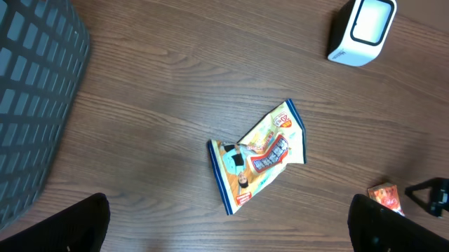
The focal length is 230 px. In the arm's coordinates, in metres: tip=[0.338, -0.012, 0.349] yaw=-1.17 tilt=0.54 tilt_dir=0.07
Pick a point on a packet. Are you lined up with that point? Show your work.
Packet: pixel (250, 161)
Going straight down, the gripper lands at: (189, 153)
Offset right in the picture: about 0.108 m
Offset up in the picture: about -0.012 m
Picture right, in the arm's axes = (cos(yaw), sin(yaw)) = (cos(-1.17), sin(-1.17)) = (0.390, -0.921)
Picture up, in the arm's axes = (-sin(yaw), cos(yaw)) = (0.921, 0.390)
Move = offset right * picture right + offset up * picture up = 0.108 * (0.390, -0.921) + (-0.012) * (0.921, 0.390) = (0.031, -0.104) m
New position = tip + move = (0.338, -0.012) + (0.031, -0.104) = (0.369, -0.116) m
Distance to move = sqrt(0.031^2 + (-0.104)^2) = 0.109 m
Lined up (within 0.02 m)? 0.109 >= 0.02, so no
